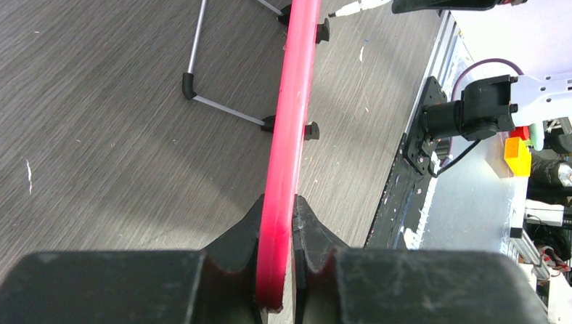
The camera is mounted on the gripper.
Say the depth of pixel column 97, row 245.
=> 10.0 in
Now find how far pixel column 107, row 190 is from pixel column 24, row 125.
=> 3.0 in
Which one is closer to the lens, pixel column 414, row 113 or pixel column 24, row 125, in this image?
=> Pixel column 24, row 125
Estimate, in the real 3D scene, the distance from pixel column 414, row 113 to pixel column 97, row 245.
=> 21.0 in
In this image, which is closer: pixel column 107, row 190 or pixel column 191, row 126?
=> Pixel column 107, row 190
